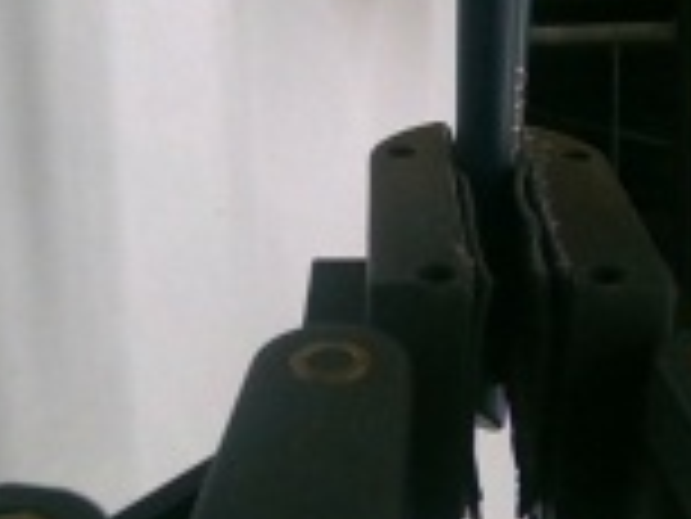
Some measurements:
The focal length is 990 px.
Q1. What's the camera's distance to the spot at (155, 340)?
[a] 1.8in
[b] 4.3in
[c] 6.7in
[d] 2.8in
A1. c

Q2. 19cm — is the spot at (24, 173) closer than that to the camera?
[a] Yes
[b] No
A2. a

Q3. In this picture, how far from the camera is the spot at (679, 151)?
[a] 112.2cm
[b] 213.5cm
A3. a

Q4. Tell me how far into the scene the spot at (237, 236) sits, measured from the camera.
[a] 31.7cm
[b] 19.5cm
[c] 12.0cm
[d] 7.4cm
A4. b

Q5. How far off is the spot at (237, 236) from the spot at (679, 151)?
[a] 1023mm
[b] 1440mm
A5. a

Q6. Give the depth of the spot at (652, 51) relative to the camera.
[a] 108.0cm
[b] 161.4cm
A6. b

